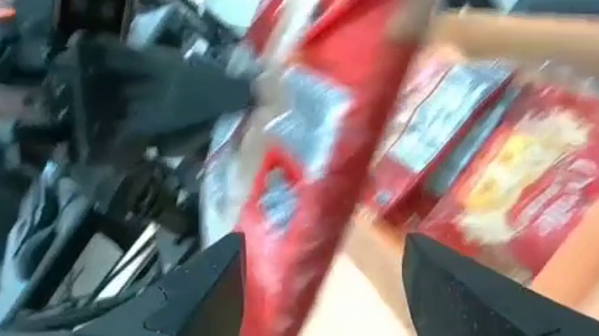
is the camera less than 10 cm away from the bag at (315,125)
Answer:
no
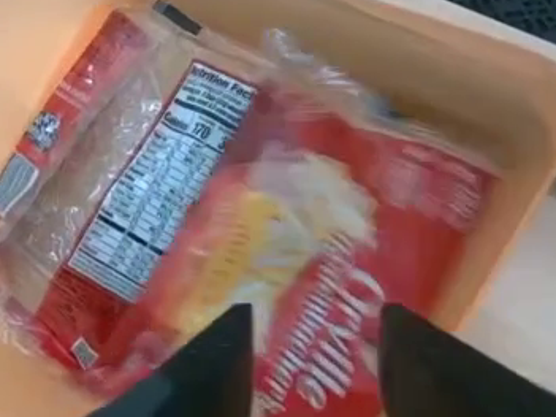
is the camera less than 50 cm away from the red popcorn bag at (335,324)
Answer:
yes
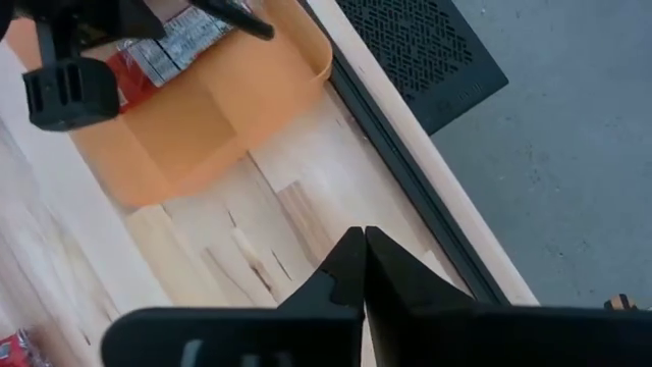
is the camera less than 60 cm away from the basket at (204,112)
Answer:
yes
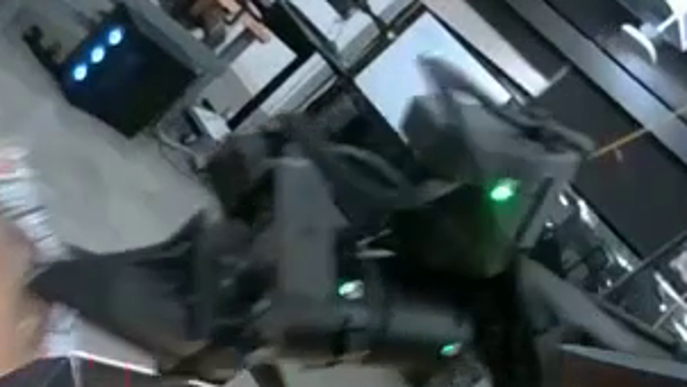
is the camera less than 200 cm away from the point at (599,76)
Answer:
no
